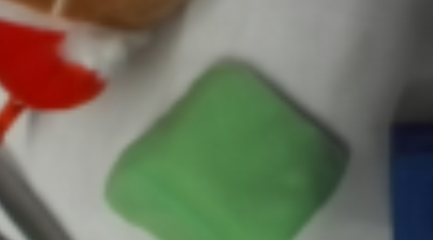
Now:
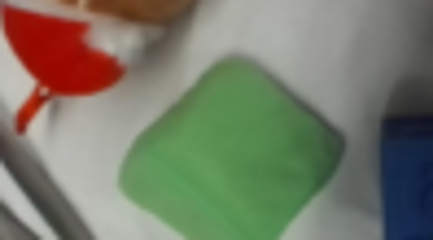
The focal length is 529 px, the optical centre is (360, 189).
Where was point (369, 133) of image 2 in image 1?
[376, 142]
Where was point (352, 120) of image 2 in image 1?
[357, 128]
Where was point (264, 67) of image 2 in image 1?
[261, 72]
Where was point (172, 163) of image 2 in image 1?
[162, 182]
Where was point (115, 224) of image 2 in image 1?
[103, 239]
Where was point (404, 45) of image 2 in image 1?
[414, 49]
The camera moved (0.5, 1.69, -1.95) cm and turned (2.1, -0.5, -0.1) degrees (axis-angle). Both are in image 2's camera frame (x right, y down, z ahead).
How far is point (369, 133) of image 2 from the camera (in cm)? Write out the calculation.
Match in image 1: (376, 142)
Lens distortion: small
Corrected for the turn = (376, 142) rotated by (-2.1, 0.5, 0.1) degrees = (381, 162)
Parallax in y = 162 - 133 = 29 px
Pixels from centre = 162 - 189 = -27 px
Depth = (focal length · move down - pixels from centre · move ahead) / parallax = (529 · 1.69 - (-27) · (-1.95)) / 29 = (894.01 - 52.65) / 29 = 841.36 / 29 = 29.0 cm
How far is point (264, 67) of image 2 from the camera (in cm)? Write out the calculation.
Match in image 1: (261, 72)
Lens distortion: small
Corrected for the turn = (261, 72) rotated by (-2.1, 0.5, 0.1) degrees = (267, 92)
Parallax in y = 92 - 67 = 25 px
Pixels from centre = 92 - 189 = -97 px
Depth = (focal length · move down - pixels from centre · move ahead) / parallax = (529 · 1.69 - (-97) · (-1.95)) / 25 = (894.01 - 189.15) / 25 = 704.86 / 25 = 28.2 cm
